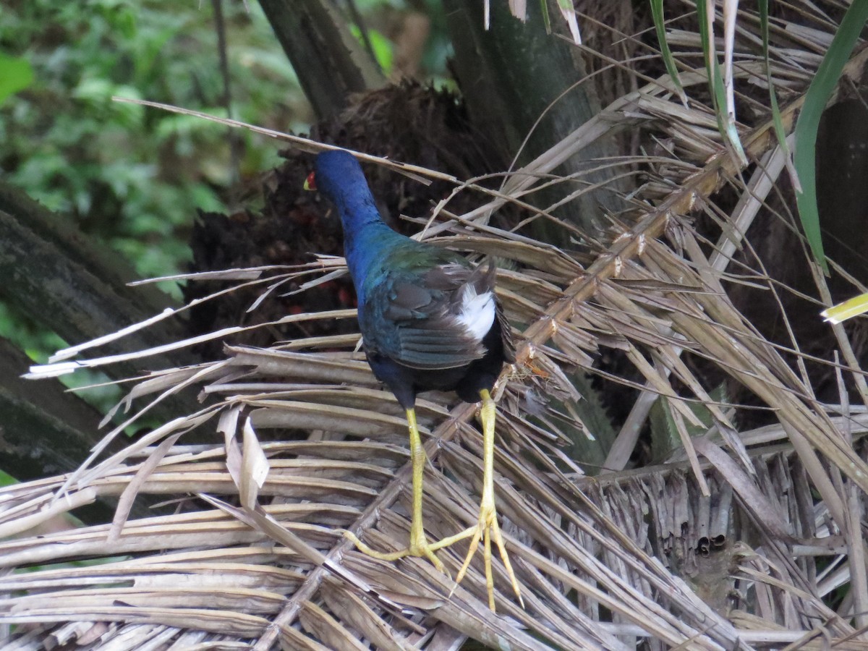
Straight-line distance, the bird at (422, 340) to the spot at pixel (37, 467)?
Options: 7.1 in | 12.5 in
12.5 in
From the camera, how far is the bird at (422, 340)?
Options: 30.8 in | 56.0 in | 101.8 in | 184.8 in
30.8 in
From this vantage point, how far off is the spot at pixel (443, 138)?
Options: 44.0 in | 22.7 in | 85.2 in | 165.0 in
44.0 in
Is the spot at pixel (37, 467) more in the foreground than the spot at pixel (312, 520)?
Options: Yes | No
No
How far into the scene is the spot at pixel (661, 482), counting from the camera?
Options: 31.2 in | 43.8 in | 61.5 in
31.2 in
